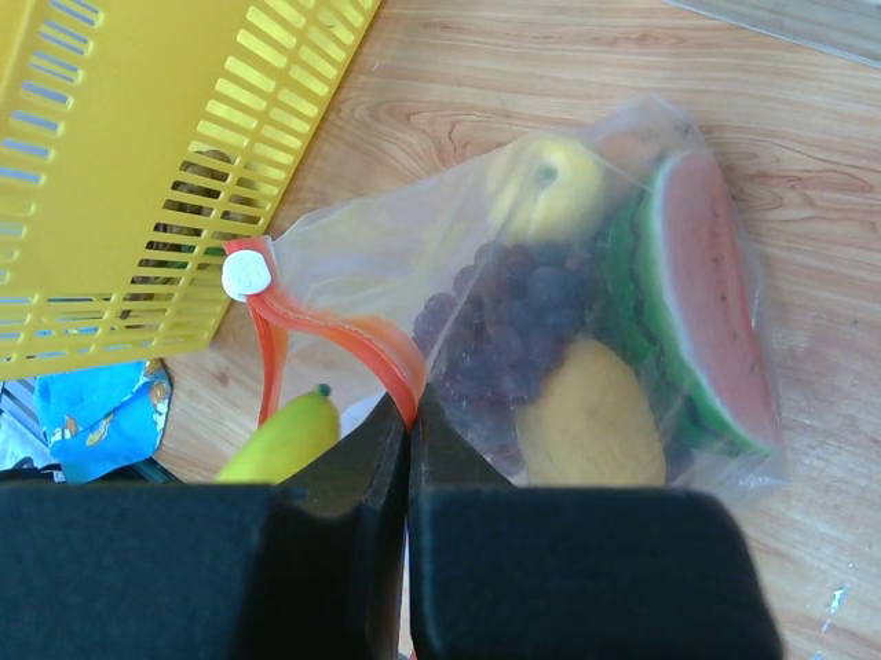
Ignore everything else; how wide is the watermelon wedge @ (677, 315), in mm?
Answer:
roughly 74mm
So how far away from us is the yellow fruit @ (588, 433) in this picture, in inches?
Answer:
roughly 11in
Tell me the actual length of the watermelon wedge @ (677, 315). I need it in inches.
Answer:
roughly 5in
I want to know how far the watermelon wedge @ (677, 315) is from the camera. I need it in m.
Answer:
roughly 0.26m
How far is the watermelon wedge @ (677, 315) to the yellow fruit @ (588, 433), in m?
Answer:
roughly 0.07m
